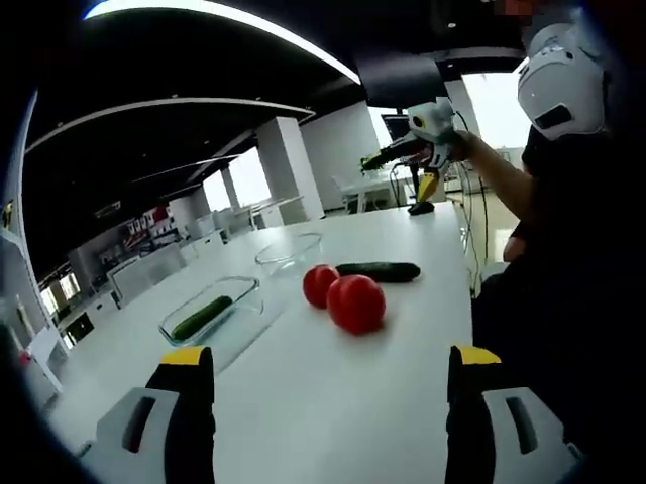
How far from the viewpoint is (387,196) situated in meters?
2.76

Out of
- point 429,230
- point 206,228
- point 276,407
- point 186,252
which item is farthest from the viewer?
point 206,228

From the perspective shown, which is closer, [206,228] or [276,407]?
[276,407]

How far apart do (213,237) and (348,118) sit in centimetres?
401.4

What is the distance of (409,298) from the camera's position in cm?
28.6

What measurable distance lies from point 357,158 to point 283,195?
1934mm

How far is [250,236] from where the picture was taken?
1.20 meters

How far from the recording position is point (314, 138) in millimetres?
4980

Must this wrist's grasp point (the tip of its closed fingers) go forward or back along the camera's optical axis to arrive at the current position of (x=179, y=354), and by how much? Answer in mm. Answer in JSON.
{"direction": "back", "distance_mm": 52}

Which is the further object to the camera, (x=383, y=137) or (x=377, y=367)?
(x=383, y=137)

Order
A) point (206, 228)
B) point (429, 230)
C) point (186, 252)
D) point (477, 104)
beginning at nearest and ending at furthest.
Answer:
point (429, 230) < point (186, 252) < point (206, 228) < point (477, 104)

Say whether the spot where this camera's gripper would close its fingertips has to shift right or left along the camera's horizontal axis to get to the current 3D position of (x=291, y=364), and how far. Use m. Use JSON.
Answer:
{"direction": "left", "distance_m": 0.045}

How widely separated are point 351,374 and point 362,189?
2252mm

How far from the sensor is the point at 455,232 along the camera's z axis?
0.45m

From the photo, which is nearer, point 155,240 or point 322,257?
point 322,257

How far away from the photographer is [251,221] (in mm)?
2812

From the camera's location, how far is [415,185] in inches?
40.34

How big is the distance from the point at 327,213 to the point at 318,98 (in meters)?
2.81

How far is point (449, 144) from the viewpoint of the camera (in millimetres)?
298

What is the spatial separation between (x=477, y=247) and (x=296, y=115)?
461.0cm

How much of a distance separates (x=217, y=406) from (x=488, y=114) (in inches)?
203.60

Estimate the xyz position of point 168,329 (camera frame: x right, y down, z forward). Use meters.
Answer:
(-0.278, 0.144, 0.265)

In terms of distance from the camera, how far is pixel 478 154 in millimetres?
314

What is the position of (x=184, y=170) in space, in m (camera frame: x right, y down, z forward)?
(-4.212, -2.141, 4.810)

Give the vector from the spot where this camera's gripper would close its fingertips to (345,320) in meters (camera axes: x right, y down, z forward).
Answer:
(0.020, 0.035, 0.109)

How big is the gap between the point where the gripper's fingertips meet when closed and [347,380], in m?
0.11

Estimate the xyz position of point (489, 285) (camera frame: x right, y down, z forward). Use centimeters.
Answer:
(31.6, 8.1, 33.2)
